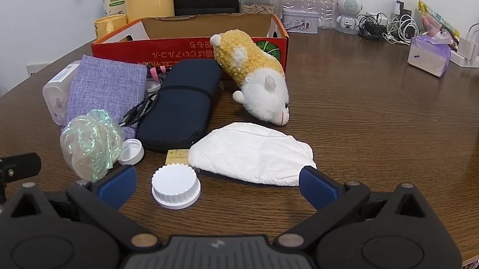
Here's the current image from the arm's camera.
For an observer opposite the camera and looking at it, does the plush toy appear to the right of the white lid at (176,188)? No
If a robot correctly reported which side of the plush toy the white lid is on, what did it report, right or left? Left
